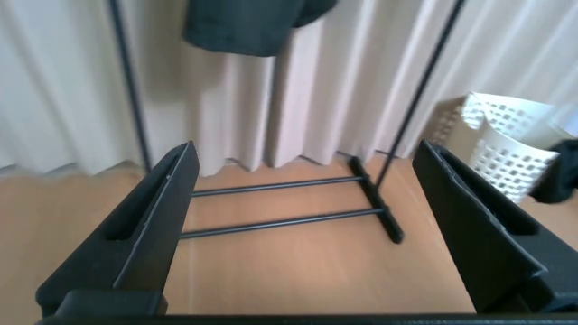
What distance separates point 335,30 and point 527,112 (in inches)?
36.06

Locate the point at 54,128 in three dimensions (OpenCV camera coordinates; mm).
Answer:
(-720, -106, 912)

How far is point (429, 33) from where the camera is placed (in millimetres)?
977

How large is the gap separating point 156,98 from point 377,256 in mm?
844

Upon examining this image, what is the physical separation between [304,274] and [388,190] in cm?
52.2

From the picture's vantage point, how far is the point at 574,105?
127.7 centimetres

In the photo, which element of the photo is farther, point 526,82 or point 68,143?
point 526,82

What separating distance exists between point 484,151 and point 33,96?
1.412 meters

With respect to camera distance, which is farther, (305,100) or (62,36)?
(305,100)

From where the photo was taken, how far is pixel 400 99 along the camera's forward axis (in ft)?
3.770

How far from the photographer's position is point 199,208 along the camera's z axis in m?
1.000

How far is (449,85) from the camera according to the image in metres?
1.119

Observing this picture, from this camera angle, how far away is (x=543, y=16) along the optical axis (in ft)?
3.192

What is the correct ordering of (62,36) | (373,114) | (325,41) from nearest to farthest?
1. (62,36)
2. (325,41)
3. (373,114)

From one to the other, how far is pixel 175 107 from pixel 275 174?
43.8cm

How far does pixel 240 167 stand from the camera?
116.2 centimetres

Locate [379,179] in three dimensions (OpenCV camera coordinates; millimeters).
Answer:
(342, 60, 1068)

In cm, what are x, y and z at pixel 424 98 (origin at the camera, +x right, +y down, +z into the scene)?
(52.4, -24.2, 110.9)

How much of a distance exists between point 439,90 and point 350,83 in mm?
349

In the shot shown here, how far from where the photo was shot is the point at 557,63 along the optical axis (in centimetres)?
111.5

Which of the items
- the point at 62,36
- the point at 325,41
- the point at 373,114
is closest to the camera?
the point at 62,36

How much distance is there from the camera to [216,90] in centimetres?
91.4

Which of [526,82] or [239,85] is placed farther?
[526,82]
